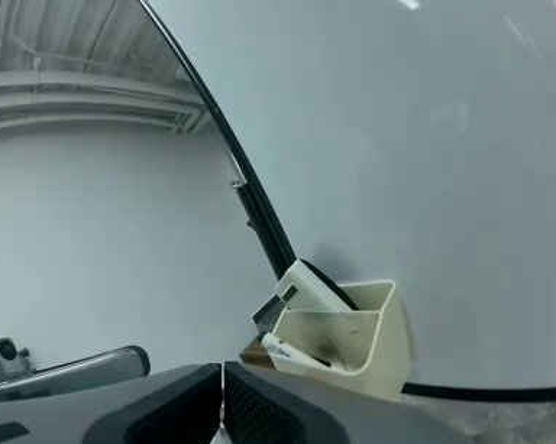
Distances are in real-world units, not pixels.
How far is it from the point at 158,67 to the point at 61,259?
1854 millimetres

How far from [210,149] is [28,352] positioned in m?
2.655

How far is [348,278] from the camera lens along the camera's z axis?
242 mm

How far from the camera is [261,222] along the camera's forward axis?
29.1cm

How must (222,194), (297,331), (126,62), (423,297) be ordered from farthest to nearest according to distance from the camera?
(222,194), (126,62), (297,331), (423,297)

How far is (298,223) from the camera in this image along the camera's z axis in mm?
268

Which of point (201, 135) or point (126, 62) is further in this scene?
point (201, 135)

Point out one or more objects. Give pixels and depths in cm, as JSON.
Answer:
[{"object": "white marker", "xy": [298, 353], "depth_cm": 18.6}, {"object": "dark-edged eraser", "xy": [304, 289], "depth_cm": 22.0}, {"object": "cream holder", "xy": [375, 350], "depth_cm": 15.8}]

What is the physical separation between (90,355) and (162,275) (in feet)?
2.416

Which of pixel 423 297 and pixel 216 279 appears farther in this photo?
pixel 216 279

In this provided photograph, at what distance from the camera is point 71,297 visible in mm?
830

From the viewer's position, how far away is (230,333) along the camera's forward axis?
5.479 ft

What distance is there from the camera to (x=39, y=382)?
46 millimetres

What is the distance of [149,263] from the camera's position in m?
1.351

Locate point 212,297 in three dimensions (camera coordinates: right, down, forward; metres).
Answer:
(-0.534, 0.626, 1.679)

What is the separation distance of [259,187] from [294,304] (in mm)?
153

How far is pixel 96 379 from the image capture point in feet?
0.222

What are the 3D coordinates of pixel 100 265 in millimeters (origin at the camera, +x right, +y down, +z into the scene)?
(-1096, 248, 1053)
